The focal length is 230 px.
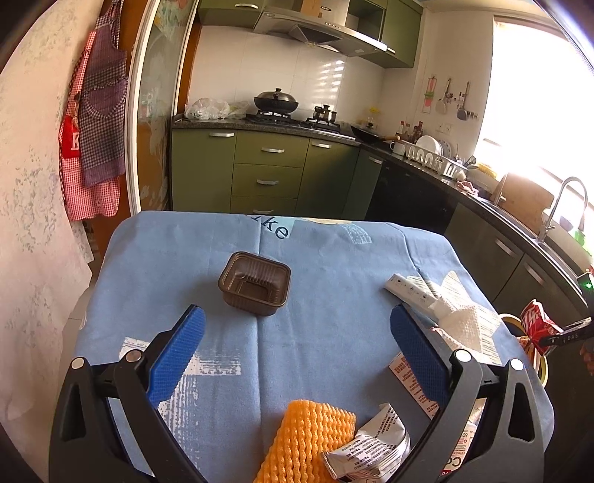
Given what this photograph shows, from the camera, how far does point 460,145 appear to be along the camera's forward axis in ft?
3.902

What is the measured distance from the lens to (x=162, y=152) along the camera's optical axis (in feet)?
3.402

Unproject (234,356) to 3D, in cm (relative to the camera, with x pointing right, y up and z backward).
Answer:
(-5.5, -10.1, -18.6)

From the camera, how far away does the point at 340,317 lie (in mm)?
249

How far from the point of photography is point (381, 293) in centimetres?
29.3

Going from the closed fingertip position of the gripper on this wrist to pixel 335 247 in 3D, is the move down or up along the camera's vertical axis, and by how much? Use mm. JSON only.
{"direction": "up", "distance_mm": 32}

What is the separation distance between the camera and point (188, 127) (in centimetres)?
111.0

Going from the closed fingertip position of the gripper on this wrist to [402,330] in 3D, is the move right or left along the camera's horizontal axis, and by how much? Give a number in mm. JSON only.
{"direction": "right", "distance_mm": 52}

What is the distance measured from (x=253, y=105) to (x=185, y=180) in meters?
0.815

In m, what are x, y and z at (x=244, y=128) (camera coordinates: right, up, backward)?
(-0.300, 0.700, -1.226)

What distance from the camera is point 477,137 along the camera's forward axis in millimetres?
1053

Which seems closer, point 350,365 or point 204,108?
point 350,365

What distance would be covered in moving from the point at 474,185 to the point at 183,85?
6.781ft

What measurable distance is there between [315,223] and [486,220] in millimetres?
815

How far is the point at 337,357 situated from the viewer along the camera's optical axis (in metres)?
0.204

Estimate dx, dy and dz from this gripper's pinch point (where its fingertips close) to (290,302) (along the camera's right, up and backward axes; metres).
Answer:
(-0.005, -0.030, -0.125)

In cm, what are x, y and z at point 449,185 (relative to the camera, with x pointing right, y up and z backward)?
(71.8, 27.6, -86.6)

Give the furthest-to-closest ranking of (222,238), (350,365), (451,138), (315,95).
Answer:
(315,95) → (451,138) → (222,238) → (350,365)

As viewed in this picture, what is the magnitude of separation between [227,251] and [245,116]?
1.588m

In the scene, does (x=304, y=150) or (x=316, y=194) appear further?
(x=316, y=194)

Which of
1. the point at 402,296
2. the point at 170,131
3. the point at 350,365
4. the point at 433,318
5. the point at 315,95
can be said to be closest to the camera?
the point at 350,365

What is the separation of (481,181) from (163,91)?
6.364 ft

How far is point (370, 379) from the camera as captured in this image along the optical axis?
18.5 cm

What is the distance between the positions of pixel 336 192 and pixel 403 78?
4.213 ft

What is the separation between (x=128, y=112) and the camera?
0.506 metres

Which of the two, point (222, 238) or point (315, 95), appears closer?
point (222, 238)

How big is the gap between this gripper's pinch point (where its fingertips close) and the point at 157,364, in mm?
84
